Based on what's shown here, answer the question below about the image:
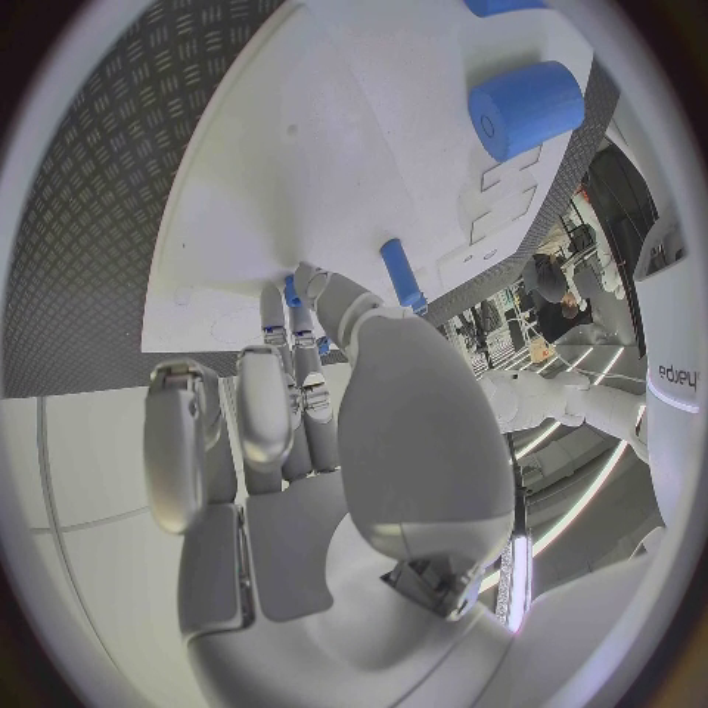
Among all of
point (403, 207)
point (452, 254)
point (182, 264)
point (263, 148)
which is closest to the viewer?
point (263, 148)

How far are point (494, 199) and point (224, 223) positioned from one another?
18.6 centimetres

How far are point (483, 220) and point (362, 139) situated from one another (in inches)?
4.77

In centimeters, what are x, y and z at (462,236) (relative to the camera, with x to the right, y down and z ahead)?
(12.0, -9.7, 17.2)

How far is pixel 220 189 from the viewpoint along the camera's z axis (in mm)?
68

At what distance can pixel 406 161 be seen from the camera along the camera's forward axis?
8.8cm

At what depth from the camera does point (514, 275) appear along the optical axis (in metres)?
0.438

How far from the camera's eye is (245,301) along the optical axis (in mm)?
151

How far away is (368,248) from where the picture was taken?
0.149 m

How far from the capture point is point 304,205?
0.096 metres

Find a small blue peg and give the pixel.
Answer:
(291, 292)

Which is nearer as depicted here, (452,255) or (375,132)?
(375,132)

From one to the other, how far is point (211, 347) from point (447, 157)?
25.7 centimetres

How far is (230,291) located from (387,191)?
0.402ft

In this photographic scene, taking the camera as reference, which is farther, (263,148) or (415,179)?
(415,179)

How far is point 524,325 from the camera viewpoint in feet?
8.063

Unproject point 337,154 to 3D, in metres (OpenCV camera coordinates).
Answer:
(-0.005, -0.075, 0.075)

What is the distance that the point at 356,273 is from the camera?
6.90 inches
